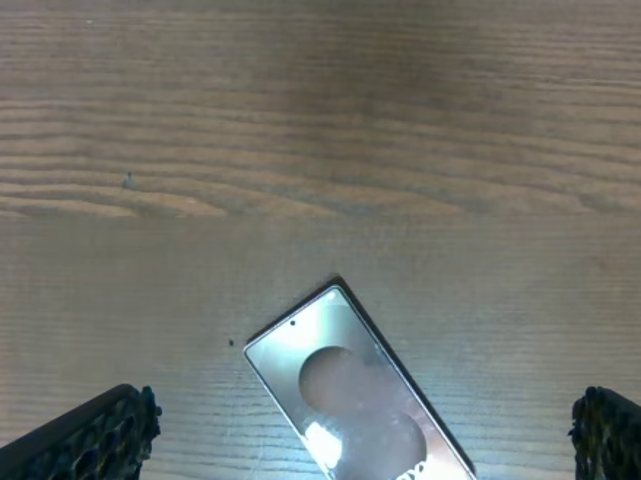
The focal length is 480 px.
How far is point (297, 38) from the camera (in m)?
0.32
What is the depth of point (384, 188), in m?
0.32
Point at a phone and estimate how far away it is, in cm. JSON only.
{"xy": [377, 441], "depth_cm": 30.5}
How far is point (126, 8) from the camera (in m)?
0.32
